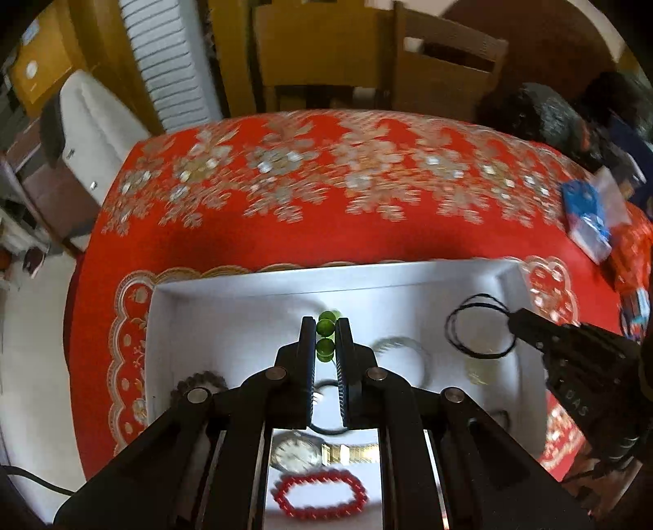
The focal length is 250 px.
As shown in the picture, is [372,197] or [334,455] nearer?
[334,455]

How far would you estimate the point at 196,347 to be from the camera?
183 millimetres

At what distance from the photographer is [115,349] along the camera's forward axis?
0.578 ft

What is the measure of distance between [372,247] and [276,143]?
0.18 m

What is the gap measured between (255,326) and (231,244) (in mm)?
84

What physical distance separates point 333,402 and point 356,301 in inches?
3.29

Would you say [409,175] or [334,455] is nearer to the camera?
[334,455]

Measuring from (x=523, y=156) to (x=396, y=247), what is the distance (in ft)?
1.21

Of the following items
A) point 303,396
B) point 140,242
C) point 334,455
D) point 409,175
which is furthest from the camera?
point 409,175

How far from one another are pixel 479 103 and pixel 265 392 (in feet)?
3.06

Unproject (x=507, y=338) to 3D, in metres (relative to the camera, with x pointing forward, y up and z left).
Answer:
(0.195, -0.072, -0.183)

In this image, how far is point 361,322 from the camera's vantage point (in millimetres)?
198

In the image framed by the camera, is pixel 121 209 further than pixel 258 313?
Yes

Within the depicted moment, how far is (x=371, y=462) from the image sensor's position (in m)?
0.15

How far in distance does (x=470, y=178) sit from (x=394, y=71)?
0.45 m

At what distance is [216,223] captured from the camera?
0.769ft

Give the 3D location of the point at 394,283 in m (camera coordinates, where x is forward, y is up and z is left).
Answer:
(0.207, -0.014, -0.060)

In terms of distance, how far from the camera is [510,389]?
0.570ft

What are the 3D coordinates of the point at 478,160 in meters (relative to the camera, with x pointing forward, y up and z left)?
(0.299, 0.158, -0.232)

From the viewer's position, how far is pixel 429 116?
337 millimetres

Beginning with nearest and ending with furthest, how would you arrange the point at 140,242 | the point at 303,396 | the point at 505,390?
the point at 303,396 < the point at 505,390 < the point at 140,242

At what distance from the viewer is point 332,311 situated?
20.1 centimetres

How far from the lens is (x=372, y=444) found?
0.16m
